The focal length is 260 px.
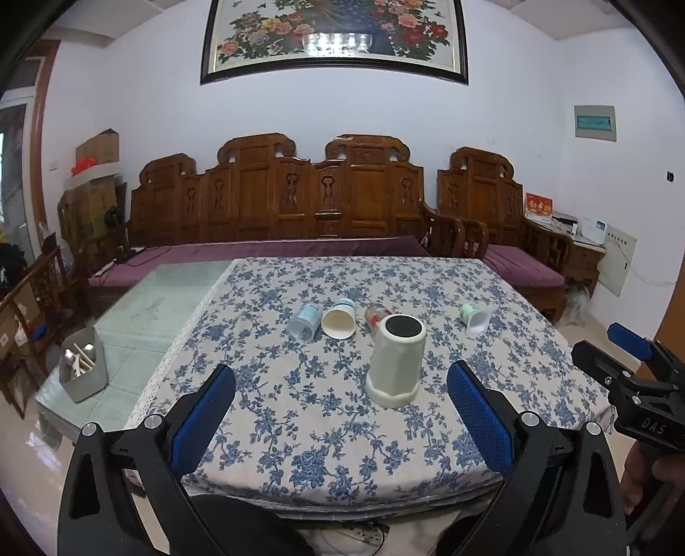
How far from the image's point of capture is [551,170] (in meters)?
1.427

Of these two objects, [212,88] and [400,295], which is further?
[212,88]

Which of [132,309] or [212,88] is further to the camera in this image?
[212,88]

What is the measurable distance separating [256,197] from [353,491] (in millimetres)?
1608

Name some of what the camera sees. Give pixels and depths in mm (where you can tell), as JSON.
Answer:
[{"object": "metal utensil holder", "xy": [84, 370]}, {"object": "tall cream cup", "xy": [396, 364], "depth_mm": 355}, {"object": "floral tablecloth", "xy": [300, 428], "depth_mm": 356}]

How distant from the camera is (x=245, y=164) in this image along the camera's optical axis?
1453mm

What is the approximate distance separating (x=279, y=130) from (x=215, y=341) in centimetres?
143.3

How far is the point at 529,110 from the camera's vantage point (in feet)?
4.147

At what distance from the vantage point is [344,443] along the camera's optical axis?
1.097ft

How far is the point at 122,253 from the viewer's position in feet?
4.389

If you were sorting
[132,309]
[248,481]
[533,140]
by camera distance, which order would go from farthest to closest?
[533,140] > [132,309] > [248,481]

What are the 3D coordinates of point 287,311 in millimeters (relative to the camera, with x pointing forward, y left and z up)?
(647, 136, -51)

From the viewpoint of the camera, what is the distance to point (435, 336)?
55.8 cm

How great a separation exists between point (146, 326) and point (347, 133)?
1493 mm

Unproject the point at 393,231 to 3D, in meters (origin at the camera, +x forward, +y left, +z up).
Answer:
(1.590, -0.319, 0.371)

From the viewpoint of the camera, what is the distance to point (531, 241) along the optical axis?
1.455m

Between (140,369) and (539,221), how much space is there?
2.256 meters

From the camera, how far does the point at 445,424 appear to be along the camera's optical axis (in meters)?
0.354
